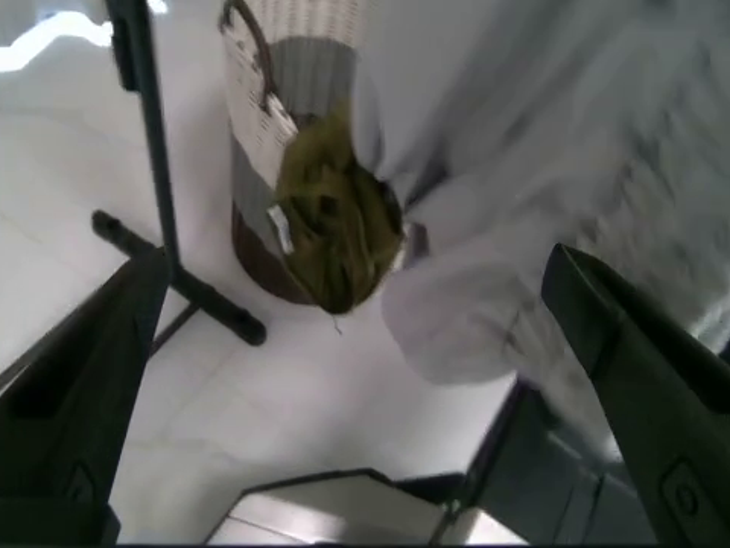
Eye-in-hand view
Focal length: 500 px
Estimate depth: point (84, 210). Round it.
Estimated at 93 centimetres.
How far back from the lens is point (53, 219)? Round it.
90 centimetres.
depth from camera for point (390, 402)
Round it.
I'd estimate 90 centimetres.
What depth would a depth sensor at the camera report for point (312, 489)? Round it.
55 centimetres, roughly.
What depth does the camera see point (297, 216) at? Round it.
Its depth is about 54 centimetres.
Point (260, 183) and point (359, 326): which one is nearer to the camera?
It's point (260, 183).
